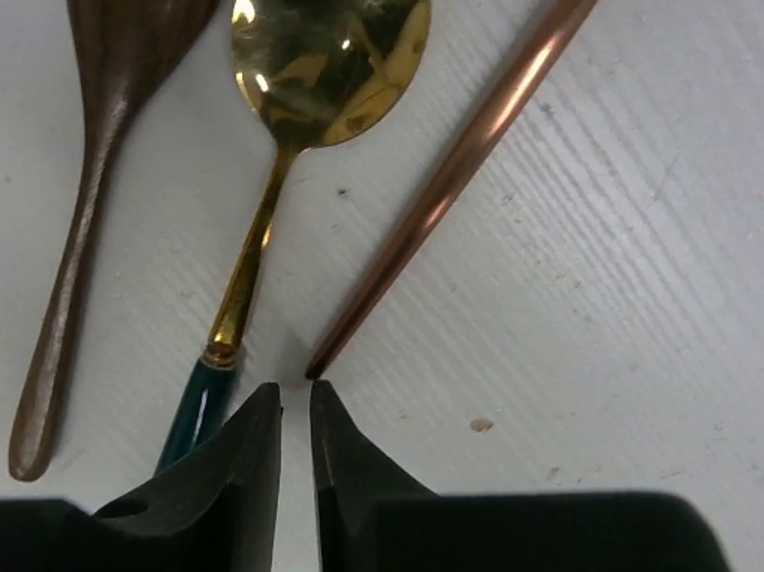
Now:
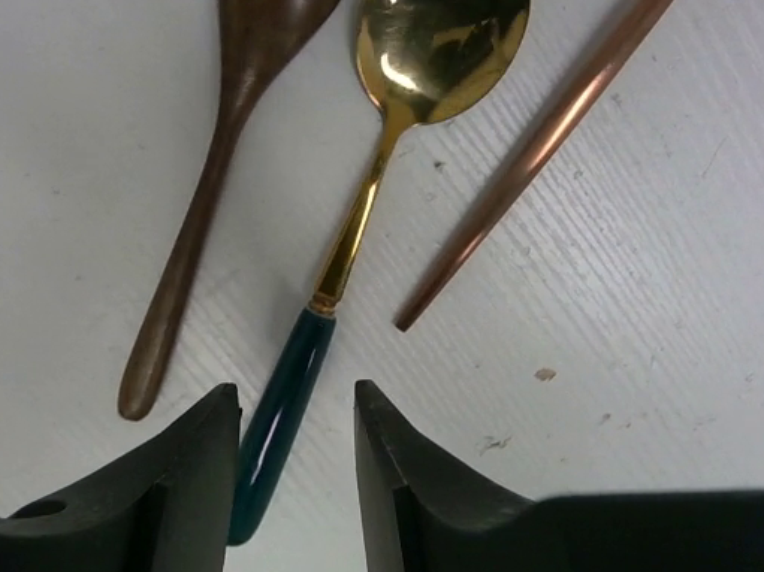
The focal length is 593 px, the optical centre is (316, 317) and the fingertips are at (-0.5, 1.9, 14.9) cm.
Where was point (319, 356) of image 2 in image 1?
[214, 414]
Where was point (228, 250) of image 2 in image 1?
[114, 294]
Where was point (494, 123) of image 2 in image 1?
[404, 142]
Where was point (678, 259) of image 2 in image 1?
[629, 293]
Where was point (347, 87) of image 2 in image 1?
[235, 107]
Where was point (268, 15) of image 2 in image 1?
[131, 33]
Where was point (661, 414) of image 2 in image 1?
[618, 467]
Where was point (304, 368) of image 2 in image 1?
[195, 428]
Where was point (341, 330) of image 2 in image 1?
[241, 383]
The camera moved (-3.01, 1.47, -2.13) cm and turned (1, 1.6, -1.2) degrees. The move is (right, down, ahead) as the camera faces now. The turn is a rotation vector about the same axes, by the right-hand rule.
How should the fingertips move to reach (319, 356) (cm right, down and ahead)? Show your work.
Same point in image 1: (214, 414)
Lens distortion: small
Without the rotation = (214, 414) rotated by (-1, -1.6, 1.2) degrees = (194, 423)
Parallax in x = 194 − 319 = -125 px
Pixels from centre = 194 − 316 = -122 px
Depth = (focal length × move right − pixels from centre × move ahead) / parallax = (593 × (-3.01) − (-122) × (-2.13)) / (-125) = (-1784.93 − 259.86) / (-125) = -2044.79 / (-125) = 16.4 cm
Right of the camera = (x − centre x) × depth / focal length = (319 − 316) × 16.4 / 593 = 0.1 cm
Down from the camera = (y − centre y) × depth / focal length = (356 − 317) × 16.4 / 593 = 1.1 cm
Offset = (right, down, depth) − fingertips = (0.1, 1.1, 16.4) − (-0.5, 1.9, 14.9) = (0.6, -0.8, 1.5) cm
Between the fingers? no
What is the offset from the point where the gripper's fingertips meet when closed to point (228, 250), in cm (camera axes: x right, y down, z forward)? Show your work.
Same point in image 1: (114, 294)
Lens distortion: small
Without the rotation = (114, 294) rotated by (-1, -1.6, 1.2) degrees = (96, 300)
Parallax in x = 96 − 228 = -132 px
Pixels from centre = 96 − 316 = -220 px
Depth = (focal length × move right − pixels from centre × move ahead) / parallax = (593 × (-3.01) − (-220) × (-2.13)) / (-132) = (-1784.93 − 468.6) / (-132) = -2253.53 / (-132) = 17.1 cm
Right of the camera = (x − centre x) × depth / focal length = (228 − 316) × 17.1 / 593 = -2.5 cm
Down from the camera = (y − centre y) × depth / focal length = (250 − 317) × 17.1 / 593 = -1.9 cm
Offset = (right, down, depth) − fingertips = (-2.5, -1.9, 17.1) − (-0.5, 1.9, 14.9) = (-2.0, -3.8, 2.2) cm
Between the fingers? no
